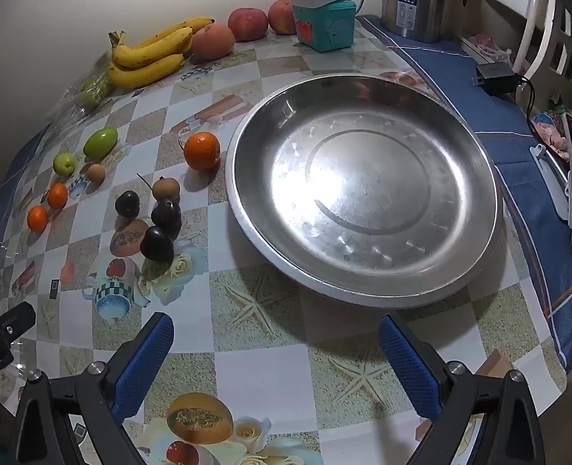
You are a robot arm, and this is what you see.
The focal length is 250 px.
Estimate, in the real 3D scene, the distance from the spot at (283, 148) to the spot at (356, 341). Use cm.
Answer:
17.5 cm
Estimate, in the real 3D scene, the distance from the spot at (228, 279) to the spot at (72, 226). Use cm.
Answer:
23.4 cm
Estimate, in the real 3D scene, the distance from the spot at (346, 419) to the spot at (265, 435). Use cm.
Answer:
5.6 cm
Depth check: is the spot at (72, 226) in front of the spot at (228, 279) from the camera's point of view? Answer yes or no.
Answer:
no
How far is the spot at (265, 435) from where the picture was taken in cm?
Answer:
12.7 cm
